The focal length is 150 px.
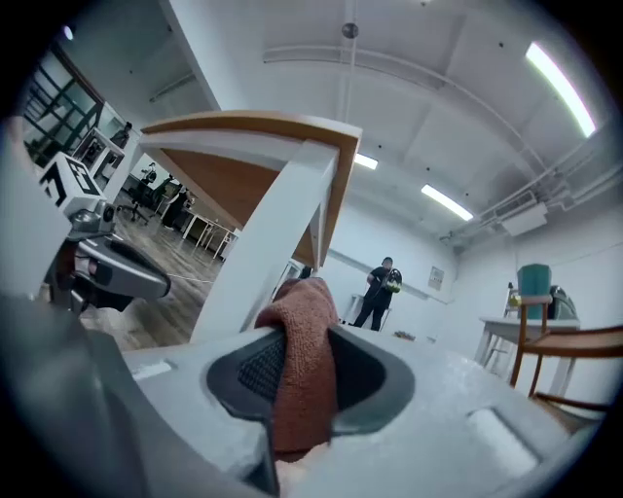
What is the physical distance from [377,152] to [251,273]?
3.347 meters

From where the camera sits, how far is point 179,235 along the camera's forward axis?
2999mm

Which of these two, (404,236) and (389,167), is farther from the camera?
(404,236)

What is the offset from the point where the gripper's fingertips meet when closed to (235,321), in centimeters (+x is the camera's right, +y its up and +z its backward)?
(-6.7, -1.4, -1.5)

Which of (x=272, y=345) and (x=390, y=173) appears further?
(x=390, y=173)

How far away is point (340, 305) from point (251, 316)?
3.348 metres

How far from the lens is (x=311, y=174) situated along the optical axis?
156mm

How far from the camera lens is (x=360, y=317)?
7.965ft

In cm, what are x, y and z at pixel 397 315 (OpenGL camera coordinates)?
(199.4, -154.0, -303.9)

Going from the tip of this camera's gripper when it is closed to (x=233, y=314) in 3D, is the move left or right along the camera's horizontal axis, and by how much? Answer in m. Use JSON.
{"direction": "left", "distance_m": 0.069}

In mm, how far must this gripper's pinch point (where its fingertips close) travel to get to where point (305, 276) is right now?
2740

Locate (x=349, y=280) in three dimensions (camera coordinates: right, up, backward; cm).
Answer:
(84.8, -69.6, -331.3)

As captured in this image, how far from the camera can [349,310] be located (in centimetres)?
315.2

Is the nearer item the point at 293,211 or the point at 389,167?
the point at 293,211

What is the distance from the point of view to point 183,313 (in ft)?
2.337

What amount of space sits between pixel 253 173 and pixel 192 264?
2175 mm

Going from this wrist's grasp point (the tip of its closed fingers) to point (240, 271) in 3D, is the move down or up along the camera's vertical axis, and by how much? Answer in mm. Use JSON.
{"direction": "up", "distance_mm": 33}

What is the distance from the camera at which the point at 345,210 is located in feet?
11.821

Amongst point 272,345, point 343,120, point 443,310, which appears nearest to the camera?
point 272,345

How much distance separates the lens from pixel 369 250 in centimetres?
337.5

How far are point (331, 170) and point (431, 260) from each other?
4340 mm

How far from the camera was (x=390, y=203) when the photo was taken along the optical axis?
10.804 ft

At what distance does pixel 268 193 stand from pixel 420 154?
3330 mm

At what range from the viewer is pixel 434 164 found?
2104 millimetres

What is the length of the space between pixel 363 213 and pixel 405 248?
1.381 meters

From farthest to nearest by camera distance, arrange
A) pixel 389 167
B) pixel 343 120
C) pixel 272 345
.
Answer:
pixel 389 167
pixel 343 120
pixel 272 345

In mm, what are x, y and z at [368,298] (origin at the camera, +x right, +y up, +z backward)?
(988, -853, -2480)
